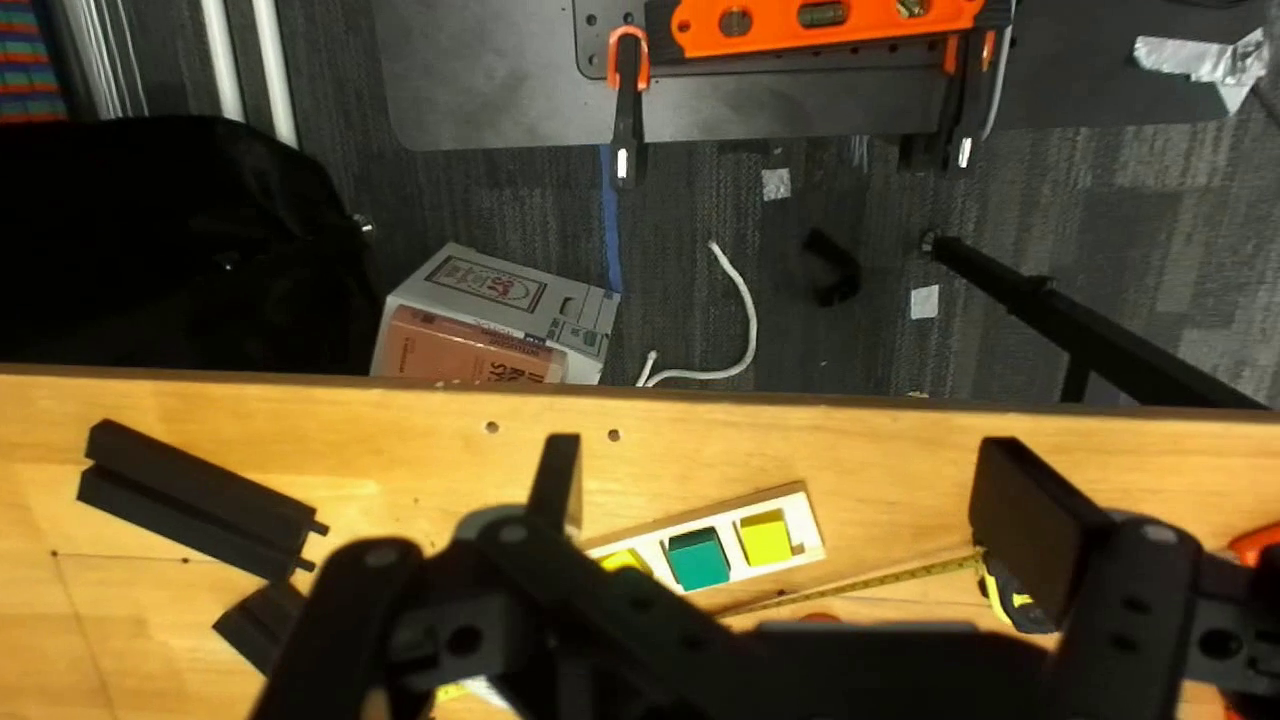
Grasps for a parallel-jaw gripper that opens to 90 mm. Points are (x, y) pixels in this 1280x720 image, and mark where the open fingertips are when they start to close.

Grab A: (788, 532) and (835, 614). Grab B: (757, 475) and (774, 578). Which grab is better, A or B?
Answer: B

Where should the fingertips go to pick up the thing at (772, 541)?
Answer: [[696, 499], [732, 585]]

